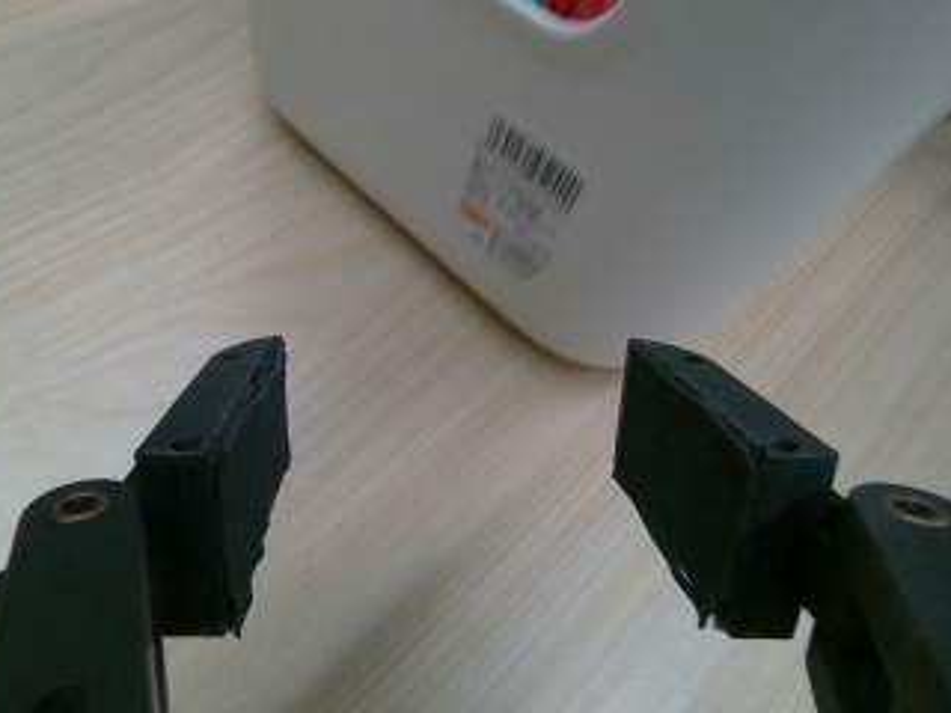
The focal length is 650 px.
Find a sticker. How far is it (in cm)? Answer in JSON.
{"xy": [521, 191], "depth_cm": 13.9}
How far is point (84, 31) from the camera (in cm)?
22.9
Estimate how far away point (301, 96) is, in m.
0.18
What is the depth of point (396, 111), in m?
0.16
